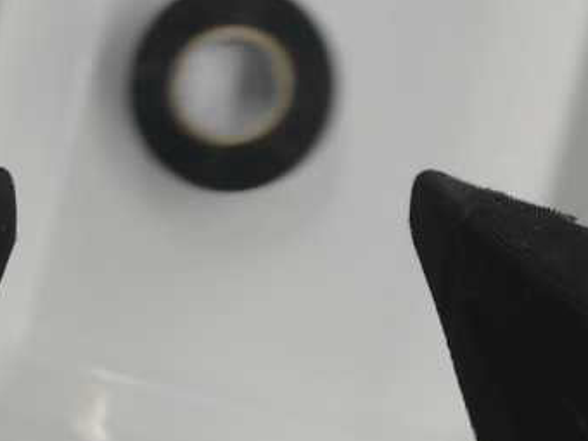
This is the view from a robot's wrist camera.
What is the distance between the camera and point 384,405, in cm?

36.2

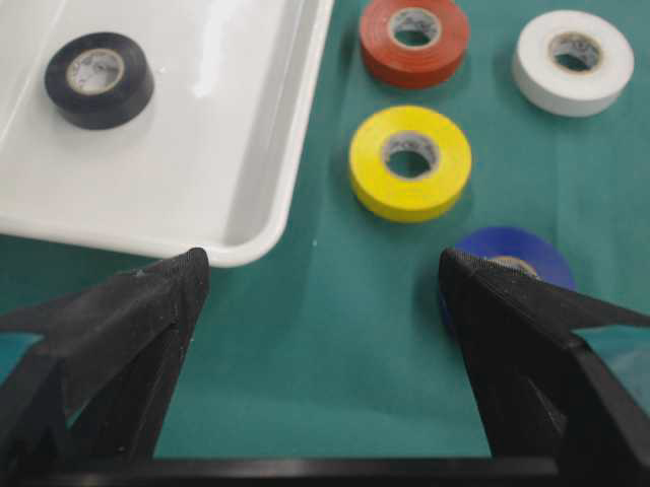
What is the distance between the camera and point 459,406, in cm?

34.8

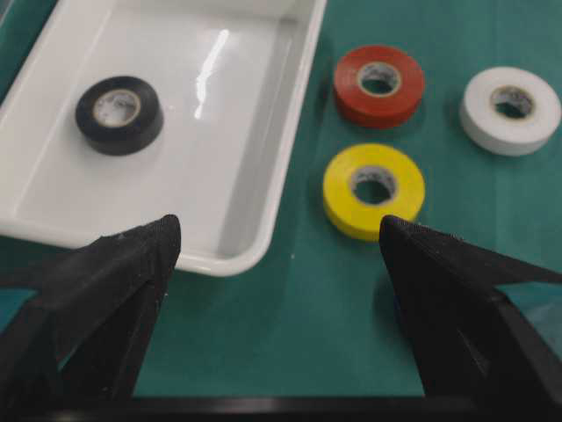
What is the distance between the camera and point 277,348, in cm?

37.6

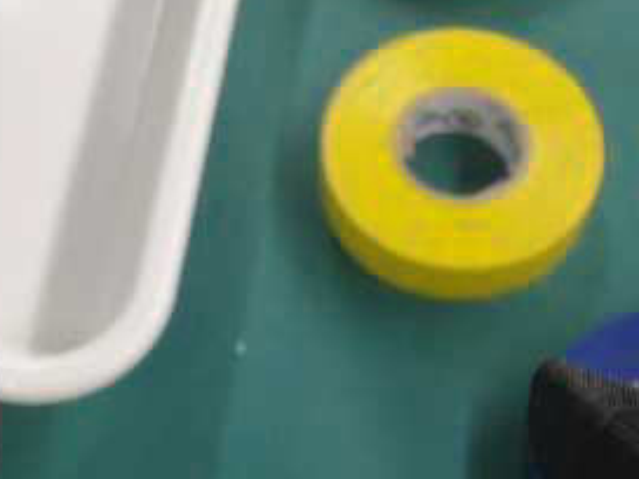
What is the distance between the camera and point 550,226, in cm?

38.7

